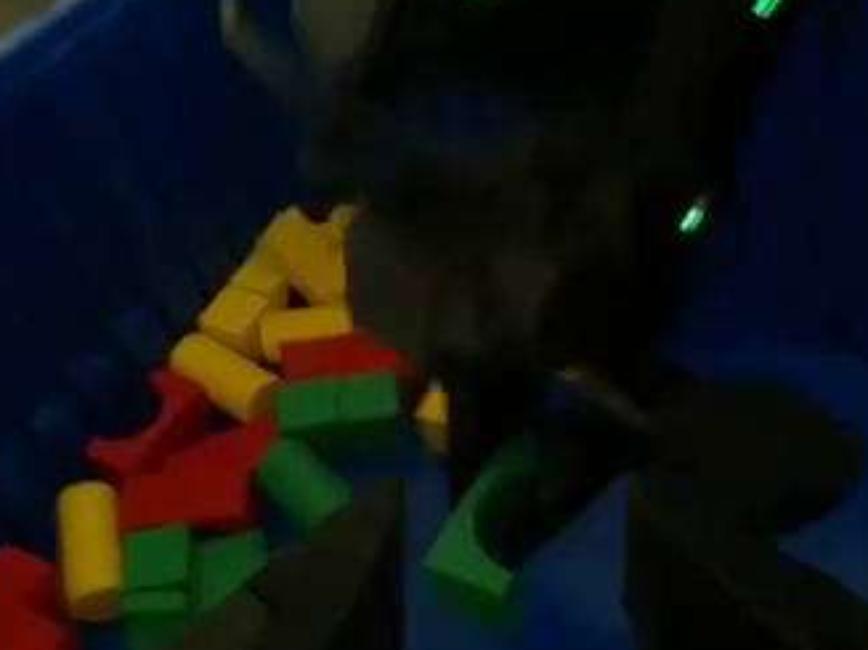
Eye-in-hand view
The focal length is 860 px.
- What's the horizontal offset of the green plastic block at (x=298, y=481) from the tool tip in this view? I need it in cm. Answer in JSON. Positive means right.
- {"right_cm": -8.1}
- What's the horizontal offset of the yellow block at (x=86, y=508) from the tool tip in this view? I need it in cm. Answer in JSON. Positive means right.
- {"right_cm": -18.5}
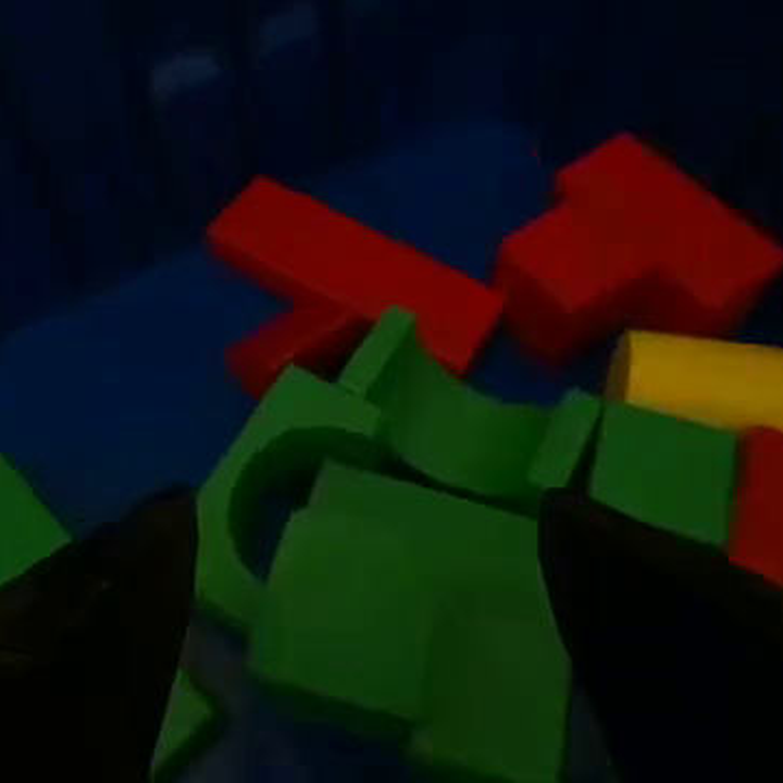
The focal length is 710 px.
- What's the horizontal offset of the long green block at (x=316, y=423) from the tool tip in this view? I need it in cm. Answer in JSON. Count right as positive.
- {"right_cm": -0.7}
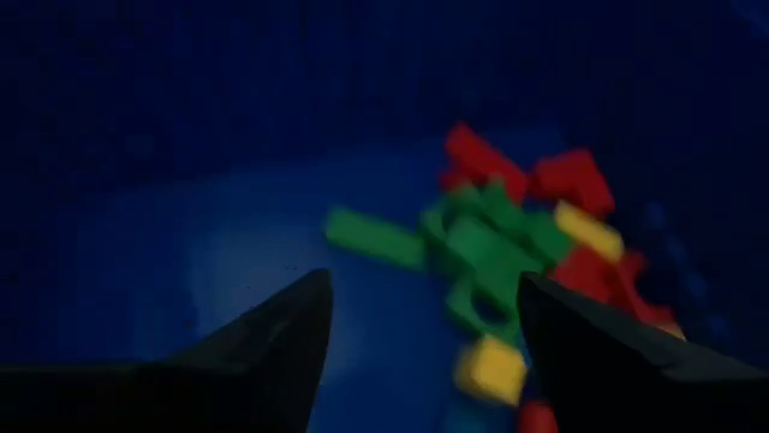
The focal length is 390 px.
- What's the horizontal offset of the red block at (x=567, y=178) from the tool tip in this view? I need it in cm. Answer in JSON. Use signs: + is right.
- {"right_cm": 16.3}
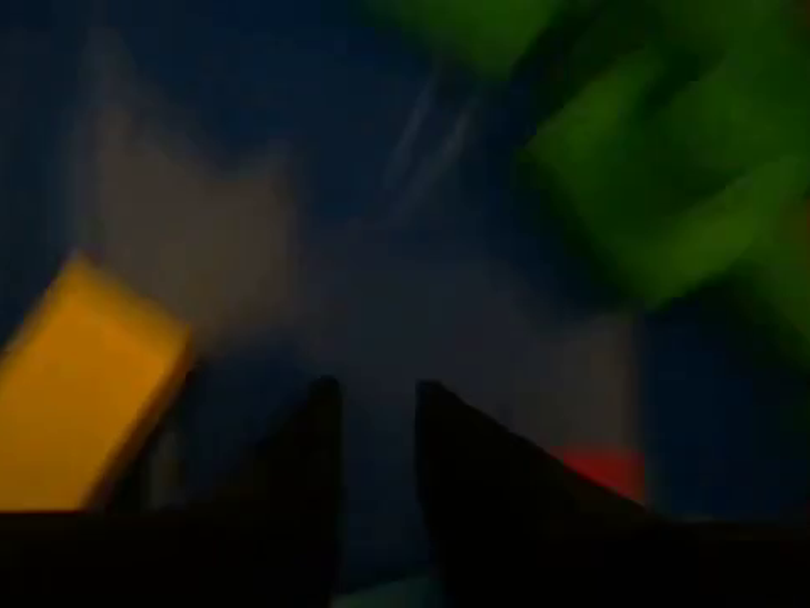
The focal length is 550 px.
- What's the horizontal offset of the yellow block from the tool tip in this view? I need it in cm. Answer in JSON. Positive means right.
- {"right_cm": -6.4}
